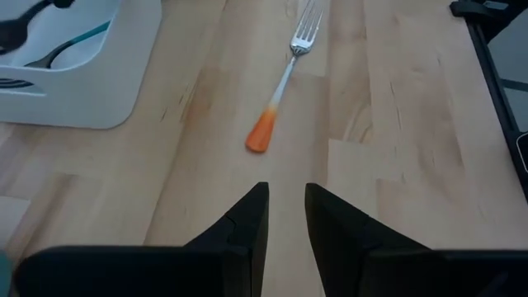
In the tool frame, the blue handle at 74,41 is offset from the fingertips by 19.6 cm to the left, 6.8 cm up and 17.9 cm forward.
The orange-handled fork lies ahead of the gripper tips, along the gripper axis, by 14.3 cm.
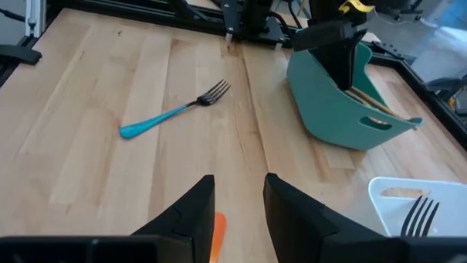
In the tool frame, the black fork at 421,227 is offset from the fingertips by 20.7 cm to the right, 12.5 cm down and 12.0 cm forward.
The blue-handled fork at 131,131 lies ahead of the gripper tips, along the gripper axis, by 19.2 cm.
